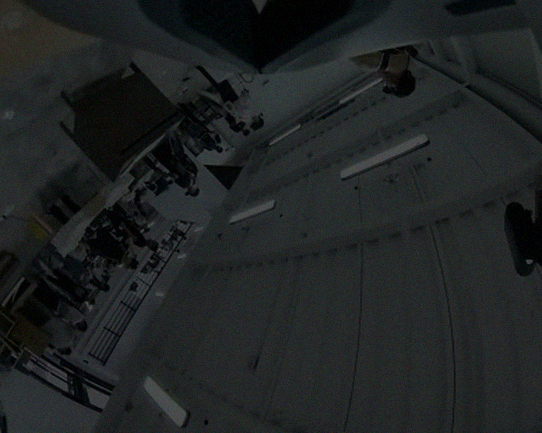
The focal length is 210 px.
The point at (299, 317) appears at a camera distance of 1.99 m.
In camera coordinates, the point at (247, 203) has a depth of 4.50 m.
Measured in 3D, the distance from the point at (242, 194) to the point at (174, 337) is 3.04 m.
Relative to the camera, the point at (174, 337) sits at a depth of 2.90 m.
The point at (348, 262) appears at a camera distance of 2.05 m.
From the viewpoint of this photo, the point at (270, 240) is 3.14 m away.
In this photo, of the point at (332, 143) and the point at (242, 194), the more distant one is the point at (242, 194).
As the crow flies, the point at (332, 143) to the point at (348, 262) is 2.54 m.
